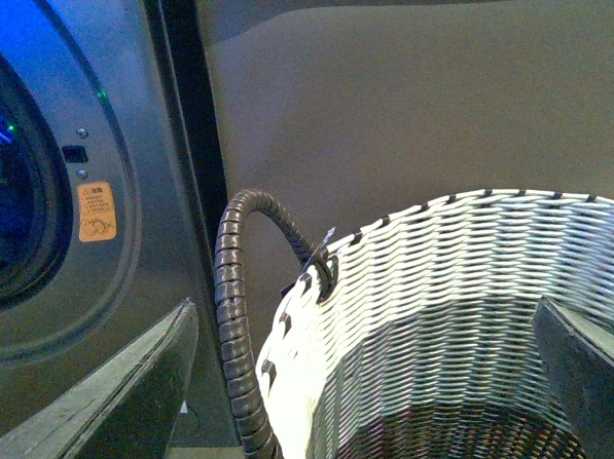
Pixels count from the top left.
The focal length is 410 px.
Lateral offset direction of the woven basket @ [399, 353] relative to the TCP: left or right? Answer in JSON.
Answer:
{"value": "right"}
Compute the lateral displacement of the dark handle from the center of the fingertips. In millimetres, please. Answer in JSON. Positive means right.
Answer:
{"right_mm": -34}
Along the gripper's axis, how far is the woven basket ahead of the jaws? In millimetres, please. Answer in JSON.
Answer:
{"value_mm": 209}
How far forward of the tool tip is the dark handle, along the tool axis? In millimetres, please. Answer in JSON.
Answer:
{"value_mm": 16}
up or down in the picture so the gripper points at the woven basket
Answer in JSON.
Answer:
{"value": "down"}
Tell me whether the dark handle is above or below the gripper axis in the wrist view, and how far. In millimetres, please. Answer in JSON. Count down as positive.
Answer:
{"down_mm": 71}
